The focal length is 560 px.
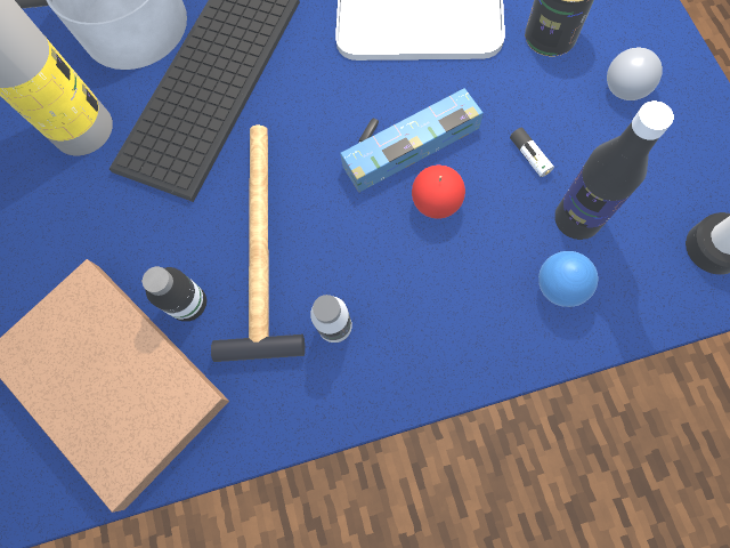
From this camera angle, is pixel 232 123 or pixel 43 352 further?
pixel 232 123

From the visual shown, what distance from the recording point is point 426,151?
74.9 centimetres

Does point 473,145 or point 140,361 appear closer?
point 140,361

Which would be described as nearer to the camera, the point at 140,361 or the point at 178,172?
the point at 140,361

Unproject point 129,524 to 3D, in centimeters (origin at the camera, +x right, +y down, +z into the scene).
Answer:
(-56.5, 60.1, 134.2)

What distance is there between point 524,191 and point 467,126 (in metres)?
0.115

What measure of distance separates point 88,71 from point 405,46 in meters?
0.477

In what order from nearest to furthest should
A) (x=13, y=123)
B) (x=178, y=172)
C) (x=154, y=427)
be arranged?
1. (x=154, y=427)
2. (x=178, y=172)
3. (x=13, y=123)

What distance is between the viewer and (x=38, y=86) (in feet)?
2.179

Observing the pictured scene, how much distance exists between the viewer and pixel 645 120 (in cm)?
50.5

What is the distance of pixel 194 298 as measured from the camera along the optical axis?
0.677 meters

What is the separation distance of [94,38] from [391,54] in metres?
0.415

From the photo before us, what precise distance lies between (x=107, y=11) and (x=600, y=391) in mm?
1303

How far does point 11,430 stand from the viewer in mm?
682

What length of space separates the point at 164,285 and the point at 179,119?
290 millimetres

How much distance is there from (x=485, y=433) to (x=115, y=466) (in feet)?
3.097

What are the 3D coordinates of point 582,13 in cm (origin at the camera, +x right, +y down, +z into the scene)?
(28.2, -33.9, 72.6)

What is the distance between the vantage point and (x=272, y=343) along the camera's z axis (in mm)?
671

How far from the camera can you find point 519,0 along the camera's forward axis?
837 mm

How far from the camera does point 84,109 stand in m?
0.741

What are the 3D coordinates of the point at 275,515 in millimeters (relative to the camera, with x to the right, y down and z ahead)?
(-213, 574, 1330)

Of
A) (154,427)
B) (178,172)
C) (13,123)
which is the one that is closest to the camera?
(154,427)

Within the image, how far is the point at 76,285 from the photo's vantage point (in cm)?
70.1
